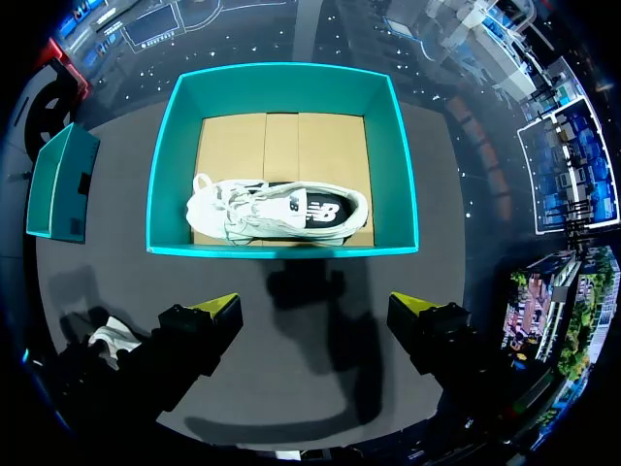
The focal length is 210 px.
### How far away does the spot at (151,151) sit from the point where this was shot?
around 34.4 centimetres

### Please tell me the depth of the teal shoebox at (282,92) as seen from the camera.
around 32.3 centimetres

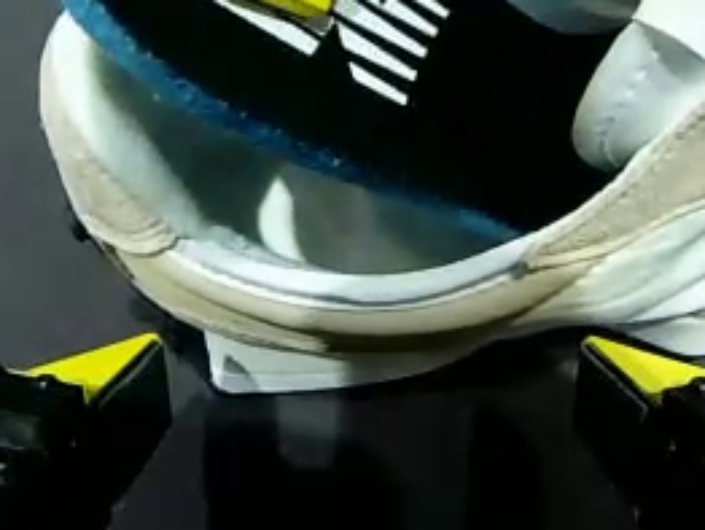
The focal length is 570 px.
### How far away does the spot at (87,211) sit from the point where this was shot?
around 9.2 centimetres

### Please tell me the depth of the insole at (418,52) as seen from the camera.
around 8.2 centimetres

